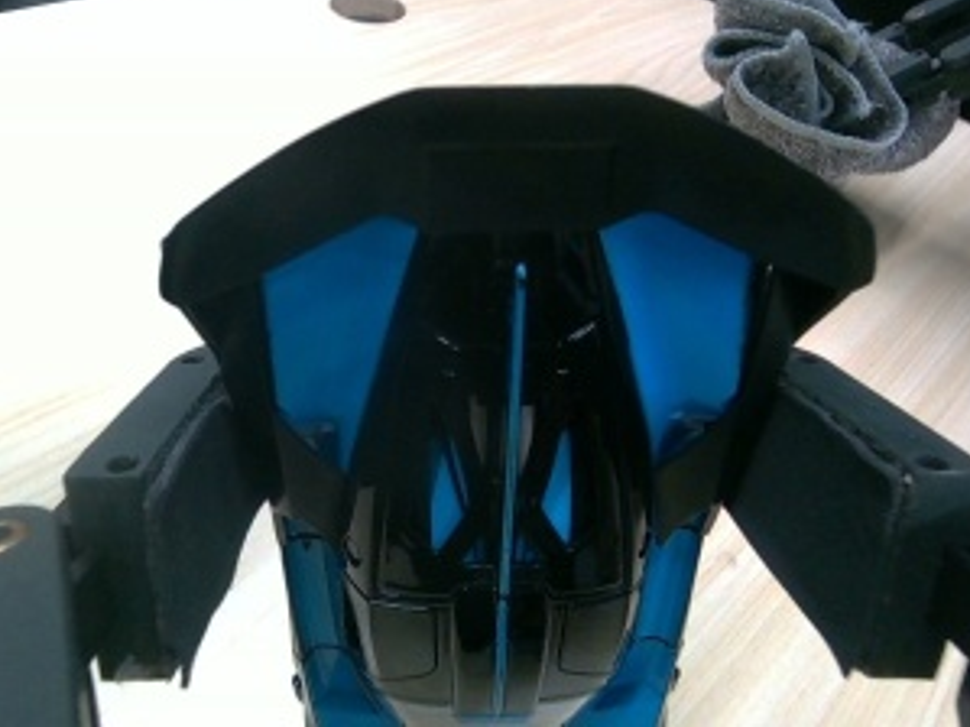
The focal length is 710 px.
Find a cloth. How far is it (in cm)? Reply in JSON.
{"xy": [796, 63], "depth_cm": 28.5}
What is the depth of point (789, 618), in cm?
21.1
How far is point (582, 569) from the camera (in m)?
0.083
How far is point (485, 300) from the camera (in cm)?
7.4
